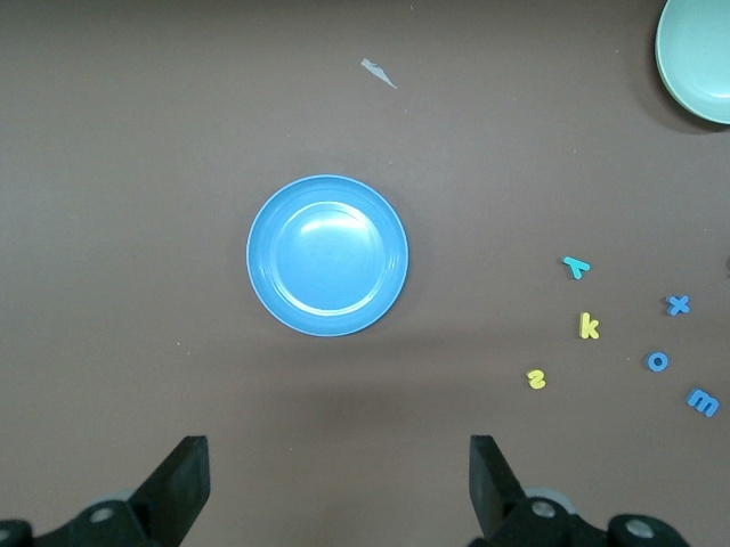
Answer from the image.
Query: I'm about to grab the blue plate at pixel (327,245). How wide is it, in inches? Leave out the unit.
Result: 8
